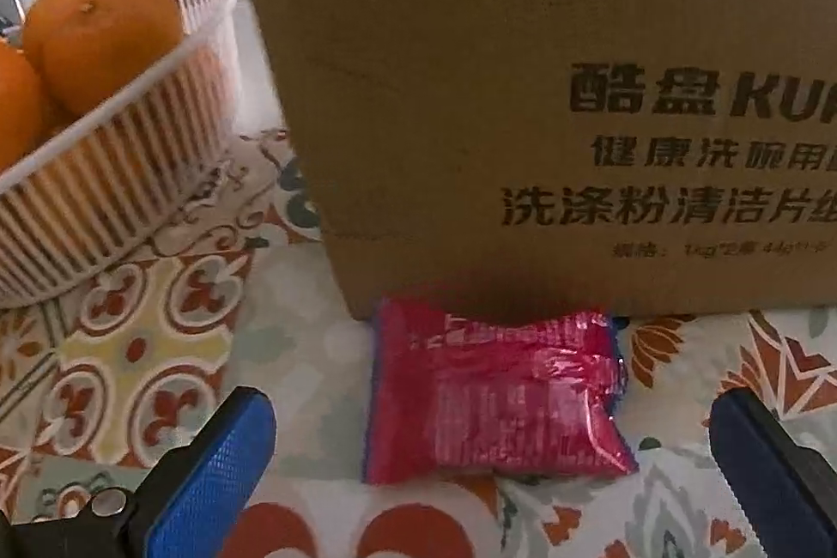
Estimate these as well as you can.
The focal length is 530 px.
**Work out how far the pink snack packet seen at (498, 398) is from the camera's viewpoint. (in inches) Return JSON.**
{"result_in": 5.3}

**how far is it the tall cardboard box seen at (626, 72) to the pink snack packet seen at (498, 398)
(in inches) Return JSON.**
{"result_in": 3.4}

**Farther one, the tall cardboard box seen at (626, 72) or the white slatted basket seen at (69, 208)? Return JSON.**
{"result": "white slatted basket"}

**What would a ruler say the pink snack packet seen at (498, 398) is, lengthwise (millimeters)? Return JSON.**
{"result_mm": 74}

